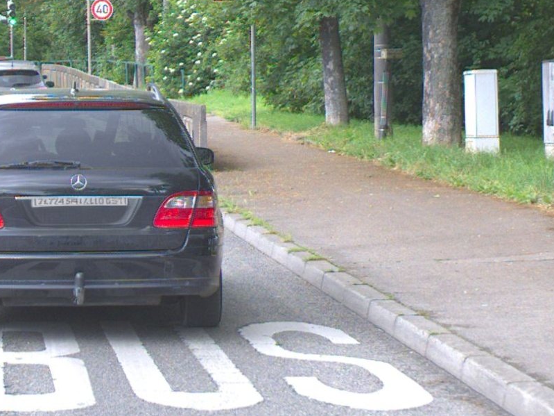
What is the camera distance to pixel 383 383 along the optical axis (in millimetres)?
12302

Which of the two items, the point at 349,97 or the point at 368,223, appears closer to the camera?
the point at 368,223

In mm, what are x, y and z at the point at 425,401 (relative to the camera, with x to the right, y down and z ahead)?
(727, 939, 11785)

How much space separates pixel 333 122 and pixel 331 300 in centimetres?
2619

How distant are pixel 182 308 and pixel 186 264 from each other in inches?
13.4

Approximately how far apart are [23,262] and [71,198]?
0.46m

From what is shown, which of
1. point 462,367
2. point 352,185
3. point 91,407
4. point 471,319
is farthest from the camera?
point 352,185

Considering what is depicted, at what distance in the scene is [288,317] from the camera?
51.1 feet

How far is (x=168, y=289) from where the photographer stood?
43.0 ft

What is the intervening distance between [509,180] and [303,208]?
9.14 ft

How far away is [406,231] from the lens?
21.0 m

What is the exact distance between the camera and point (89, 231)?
13.2 m

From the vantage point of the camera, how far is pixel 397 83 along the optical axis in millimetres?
44101

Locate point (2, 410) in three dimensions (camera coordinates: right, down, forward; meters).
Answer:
(-1.29, 0.95, 11.16)

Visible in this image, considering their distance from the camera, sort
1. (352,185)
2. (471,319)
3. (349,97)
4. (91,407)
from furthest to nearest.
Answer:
(349,97) > (352,185) > (471,319) > (91,407)

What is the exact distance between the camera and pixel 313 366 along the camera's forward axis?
42.7ft

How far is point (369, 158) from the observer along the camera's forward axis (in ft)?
111

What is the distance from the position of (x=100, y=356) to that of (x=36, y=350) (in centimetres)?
53

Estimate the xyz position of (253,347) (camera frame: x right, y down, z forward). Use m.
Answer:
(-0.14, 0.82, 14.04)

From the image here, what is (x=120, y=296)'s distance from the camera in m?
13.1

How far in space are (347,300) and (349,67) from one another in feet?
84.1

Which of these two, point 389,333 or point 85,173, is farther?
point 389,333
